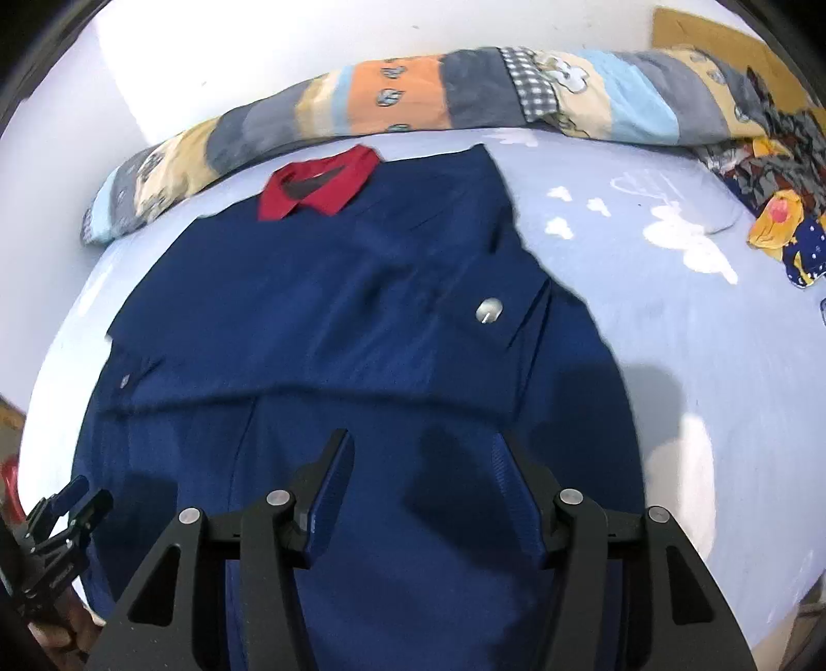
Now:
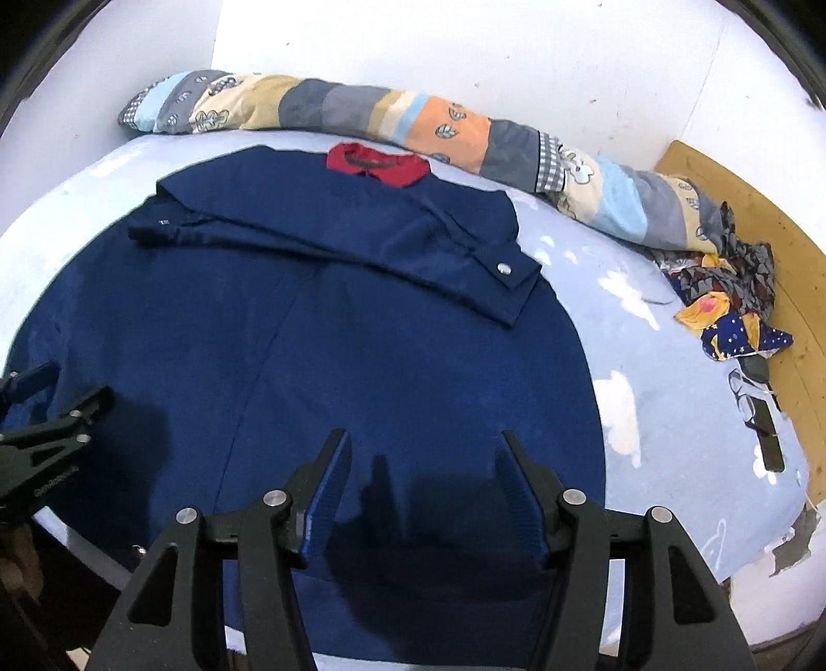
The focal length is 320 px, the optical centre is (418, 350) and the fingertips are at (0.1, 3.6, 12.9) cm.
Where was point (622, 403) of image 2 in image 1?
[696, 472]
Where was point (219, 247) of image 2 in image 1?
[165, 413]
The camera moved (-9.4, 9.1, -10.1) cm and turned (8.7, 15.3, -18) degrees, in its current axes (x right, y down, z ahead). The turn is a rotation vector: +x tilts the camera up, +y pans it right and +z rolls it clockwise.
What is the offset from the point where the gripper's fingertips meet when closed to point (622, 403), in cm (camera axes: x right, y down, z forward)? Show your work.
Same point in image 1: (696, 472)
Lens distortion: too large to triangulate
Estimated depth ≈ 25.5 cm
Right of the camera ≈ 19.3 cm
Down from the camera ≈ 5.1 cm
Offset = (right, down, depth) - fingertips = (19.3, 5.1, 25.5) - (0.1, 3.6, 12.9) = (19.2, 1.5, 12.6) cm
Between the fingers? no
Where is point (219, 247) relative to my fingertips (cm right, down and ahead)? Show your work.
Same point in image 1: (165, 413)
Lens distortion: too large to triangulate
Estimated depth ≈ 23.6 cm
Right of the camera ≈ -18.0 cm
Down from the camera ≈ -9.3 cm
Offset = (right, down, depth) - fingertips = (-18.0, -9.3, 23.6) - (0.1, 3.6, 12.9) = (-18.1, -12.9, 10.7) cm
Between the fingers? no
